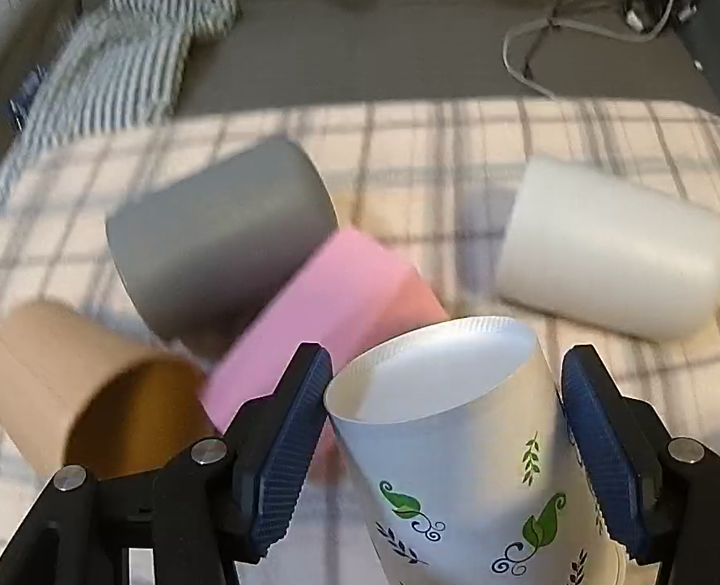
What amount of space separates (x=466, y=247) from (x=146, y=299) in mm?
165

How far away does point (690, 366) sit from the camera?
211 mm

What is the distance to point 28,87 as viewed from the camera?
2.201ft

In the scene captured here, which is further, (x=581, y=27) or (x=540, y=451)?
(x=581, y=27)

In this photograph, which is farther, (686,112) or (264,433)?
(686,112)

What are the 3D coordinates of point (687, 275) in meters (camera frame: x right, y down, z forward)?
(0.135, -0.004, 0.175)

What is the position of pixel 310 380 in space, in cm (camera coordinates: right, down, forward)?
(-1.1, 1.9, 10.6)

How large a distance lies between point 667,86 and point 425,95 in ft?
1.24

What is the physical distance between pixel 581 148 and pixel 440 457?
10.61 inches

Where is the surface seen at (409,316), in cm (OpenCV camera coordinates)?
(1.9, 0.9, 19.2)

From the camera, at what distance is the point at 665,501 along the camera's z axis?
0.209 feet

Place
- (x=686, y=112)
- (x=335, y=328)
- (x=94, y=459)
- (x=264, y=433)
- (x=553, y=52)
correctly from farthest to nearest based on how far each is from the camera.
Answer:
(x=553, y=52) → (x=686, y=112) → (x=94, y=459) → (x=335, y=328) → (x=264, y=433)

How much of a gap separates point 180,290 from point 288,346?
0.194 feet

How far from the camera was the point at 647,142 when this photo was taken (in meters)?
0.29

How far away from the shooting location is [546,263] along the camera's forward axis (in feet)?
0.64

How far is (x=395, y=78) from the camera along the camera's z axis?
25.54 inches

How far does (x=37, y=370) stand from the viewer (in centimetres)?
16.0

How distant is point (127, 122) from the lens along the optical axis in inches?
25.04

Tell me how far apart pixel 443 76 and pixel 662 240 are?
54.1cm

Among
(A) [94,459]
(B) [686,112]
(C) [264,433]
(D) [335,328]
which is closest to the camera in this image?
(C) [264,433]

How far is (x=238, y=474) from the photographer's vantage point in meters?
0.08

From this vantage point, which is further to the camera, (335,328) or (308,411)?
(335,328)

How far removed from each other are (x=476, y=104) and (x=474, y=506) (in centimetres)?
29.3
